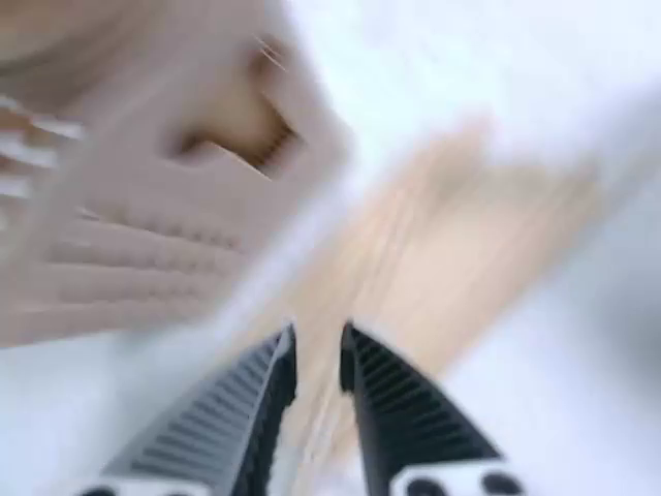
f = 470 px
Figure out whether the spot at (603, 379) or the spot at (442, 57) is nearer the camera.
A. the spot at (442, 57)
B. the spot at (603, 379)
B
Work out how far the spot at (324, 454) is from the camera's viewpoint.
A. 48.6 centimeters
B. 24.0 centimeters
B
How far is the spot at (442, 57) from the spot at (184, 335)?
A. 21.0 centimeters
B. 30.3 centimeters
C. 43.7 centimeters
A
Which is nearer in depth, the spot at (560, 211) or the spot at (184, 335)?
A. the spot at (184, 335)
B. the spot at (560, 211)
B
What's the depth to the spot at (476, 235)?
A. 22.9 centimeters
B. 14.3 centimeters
A
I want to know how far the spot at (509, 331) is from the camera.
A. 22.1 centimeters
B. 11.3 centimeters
A
